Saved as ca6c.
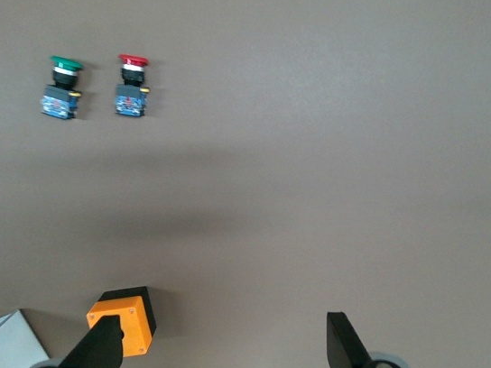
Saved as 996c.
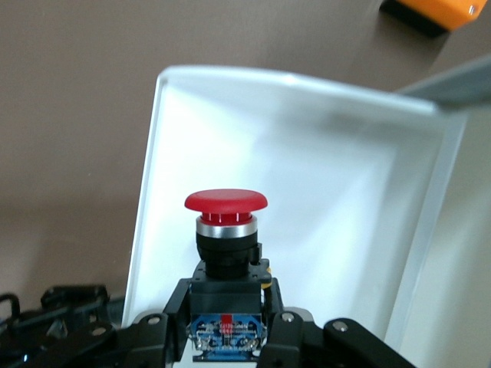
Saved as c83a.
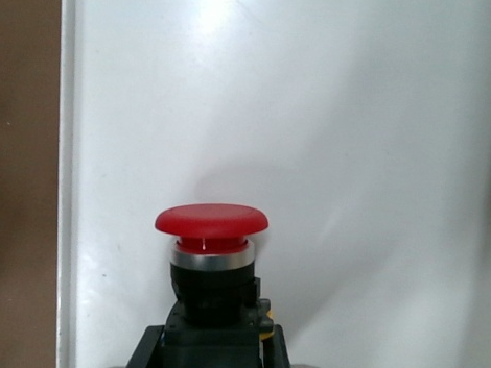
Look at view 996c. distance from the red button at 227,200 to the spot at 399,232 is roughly 183 mm
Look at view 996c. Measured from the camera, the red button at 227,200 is 137 mm away.
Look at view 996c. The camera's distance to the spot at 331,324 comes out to 110 mm.
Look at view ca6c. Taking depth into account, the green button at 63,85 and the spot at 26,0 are 124 mm apart.
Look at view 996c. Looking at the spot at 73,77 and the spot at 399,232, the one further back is the spot at 73,77.
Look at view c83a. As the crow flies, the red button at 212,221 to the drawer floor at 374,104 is 86 mm.
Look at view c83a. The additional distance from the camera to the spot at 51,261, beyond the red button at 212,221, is 44 mm.
